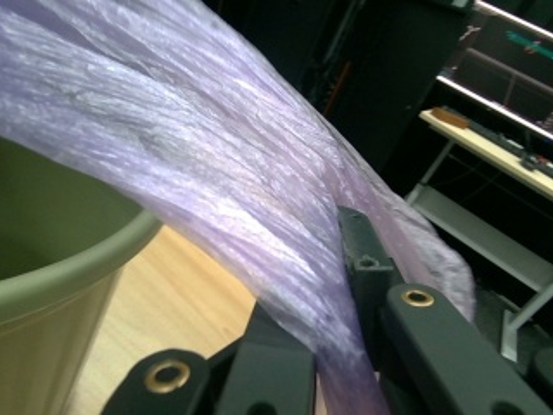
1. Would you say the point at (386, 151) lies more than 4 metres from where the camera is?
No.
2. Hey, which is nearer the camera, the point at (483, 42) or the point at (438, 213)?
point at (483, 42)
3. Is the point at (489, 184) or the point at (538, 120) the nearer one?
point at (538, 120)
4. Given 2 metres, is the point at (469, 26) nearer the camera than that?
Yes.
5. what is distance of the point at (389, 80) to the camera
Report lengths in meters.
1.66
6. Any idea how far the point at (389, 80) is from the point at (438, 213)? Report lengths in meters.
0.70
